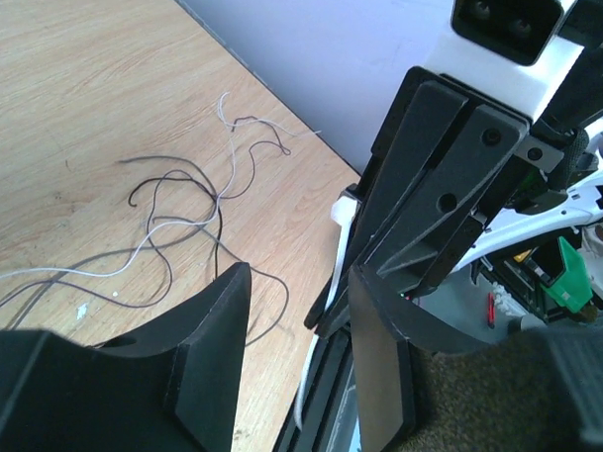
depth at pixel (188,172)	53 centimeters
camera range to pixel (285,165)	66 centimeters
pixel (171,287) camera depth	44 centimeters
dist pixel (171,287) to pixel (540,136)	38 centimeters
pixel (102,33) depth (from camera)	56 centimeters
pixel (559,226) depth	47 centimeters
